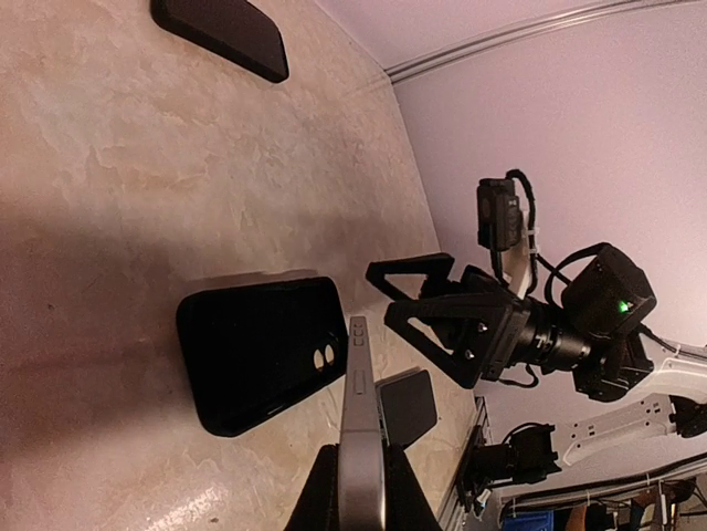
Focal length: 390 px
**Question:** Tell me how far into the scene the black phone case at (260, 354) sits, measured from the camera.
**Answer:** 220 mm

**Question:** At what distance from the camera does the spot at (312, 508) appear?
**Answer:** 65 mm

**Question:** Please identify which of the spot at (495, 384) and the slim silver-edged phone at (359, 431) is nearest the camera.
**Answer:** the slim silver-edged phone at (359, 431)

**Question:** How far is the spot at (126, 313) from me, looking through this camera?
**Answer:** 153 mm

